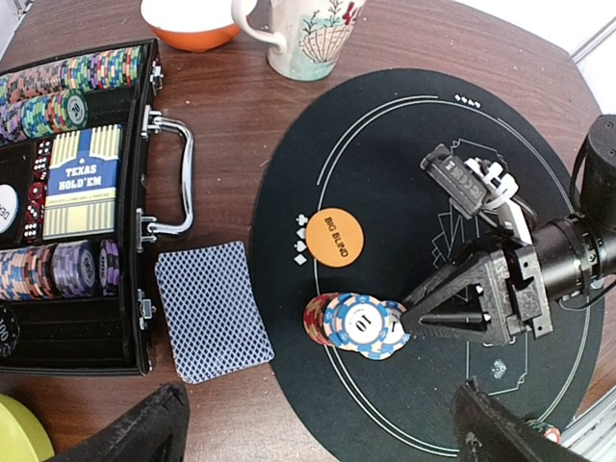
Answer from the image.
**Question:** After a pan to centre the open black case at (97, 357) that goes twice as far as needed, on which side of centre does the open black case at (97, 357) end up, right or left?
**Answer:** Right

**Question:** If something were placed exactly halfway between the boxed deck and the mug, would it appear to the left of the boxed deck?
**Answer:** No

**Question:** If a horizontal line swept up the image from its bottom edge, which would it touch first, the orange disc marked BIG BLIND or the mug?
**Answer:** The orange disc marked BIG BLIND

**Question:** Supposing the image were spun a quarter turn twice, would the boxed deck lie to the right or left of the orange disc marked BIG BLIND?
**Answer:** Right

